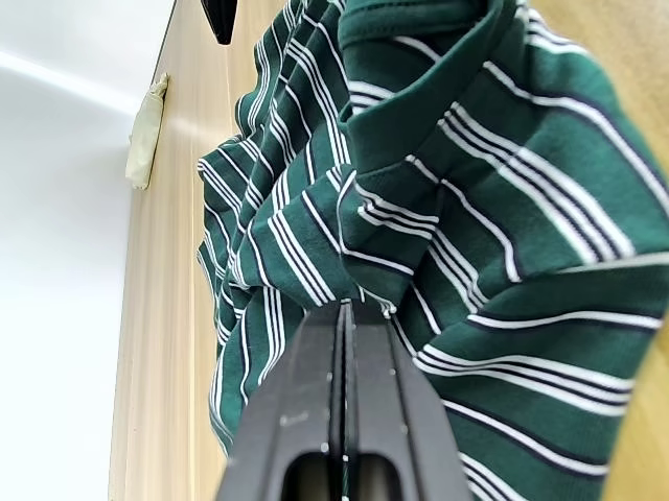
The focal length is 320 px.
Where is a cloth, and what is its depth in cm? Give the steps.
Pixel: (150, 115)
Opposite edges: (133, 186), (155, 82)
Size in the image = √((155 − 133)² + (186 − 82)²) = 106 px
True size ≈ 20.4 cm
Depth = focal length × true size ÷ size in the image = 320 × 20.4 ÷ 106 = 61.6 cm
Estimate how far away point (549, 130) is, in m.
0.088
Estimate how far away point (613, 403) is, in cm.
7.6
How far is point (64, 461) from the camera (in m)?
0.502
